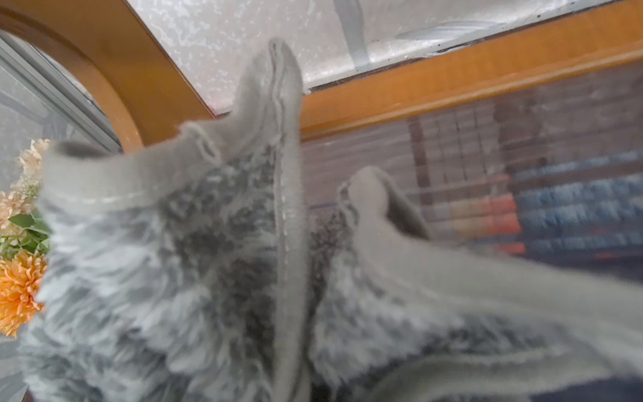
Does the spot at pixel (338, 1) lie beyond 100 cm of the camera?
No.

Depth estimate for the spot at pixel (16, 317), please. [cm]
26.9 cm.

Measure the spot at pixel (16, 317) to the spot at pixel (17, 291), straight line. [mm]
Around 20 mm.

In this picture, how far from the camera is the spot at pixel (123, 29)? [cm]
I'd say 13.1 cm.

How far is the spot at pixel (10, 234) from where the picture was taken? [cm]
The camera is 27.5 cm from the spot at pixel (10, 234).

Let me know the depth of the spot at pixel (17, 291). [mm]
Roughly 267 mm from the viewpoint.

